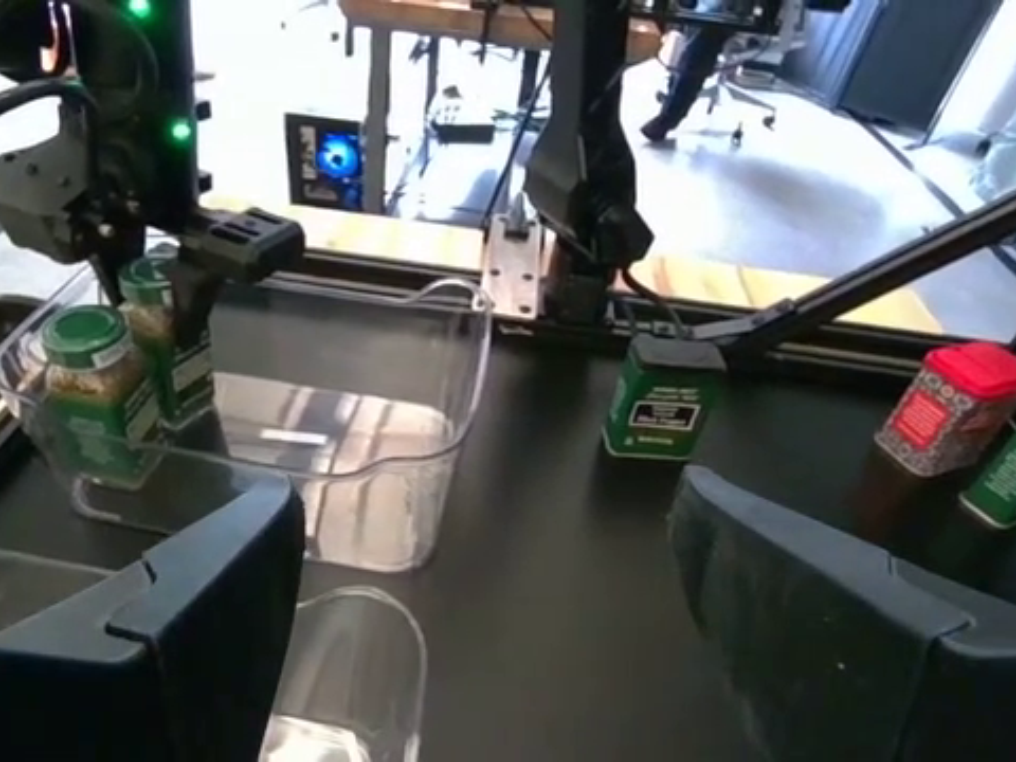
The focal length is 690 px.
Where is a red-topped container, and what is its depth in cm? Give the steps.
Pixel: (974, 384)
Endpoints: (902, 463), (1004, 347)
Size in pixels = sqrt((1004 - 902)^2 + (463 - 347)^2) = 154 px
Actual size: about 10.1 cm
Depth = focal length * actual size / size in pixels = 690 * 10.1 / 154 = 45.3 cm
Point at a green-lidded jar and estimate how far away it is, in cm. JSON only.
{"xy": [100, 388], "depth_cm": 36.8}
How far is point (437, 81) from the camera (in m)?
2.75
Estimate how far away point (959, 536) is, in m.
0.44
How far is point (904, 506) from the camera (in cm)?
46.0
